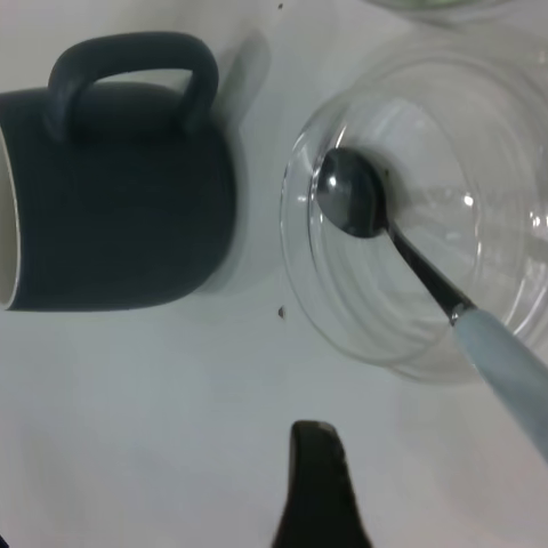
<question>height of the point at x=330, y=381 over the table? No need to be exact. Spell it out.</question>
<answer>Zero centimetres.</answer>
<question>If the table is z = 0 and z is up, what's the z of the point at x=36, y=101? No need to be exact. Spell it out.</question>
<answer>Seven centimetres.</answer>
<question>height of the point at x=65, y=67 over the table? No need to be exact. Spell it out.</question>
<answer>Seven centimetres.</answer>
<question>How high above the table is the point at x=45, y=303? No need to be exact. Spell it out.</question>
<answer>Seven centimetres.</answer>
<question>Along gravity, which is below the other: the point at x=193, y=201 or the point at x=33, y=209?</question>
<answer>The point at x=193, y=201.</answer>
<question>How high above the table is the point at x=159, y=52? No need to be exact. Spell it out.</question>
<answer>Four centimetres.</answer>
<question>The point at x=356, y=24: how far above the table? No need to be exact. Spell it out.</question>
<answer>Zero centimetres.</answer>
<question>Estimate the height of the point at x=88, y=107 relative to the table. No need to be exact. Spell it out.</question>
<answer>Five centimetres.</answer>
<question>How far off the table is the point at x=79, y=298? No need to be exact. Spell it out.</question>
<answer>Six centimetres.</answer>
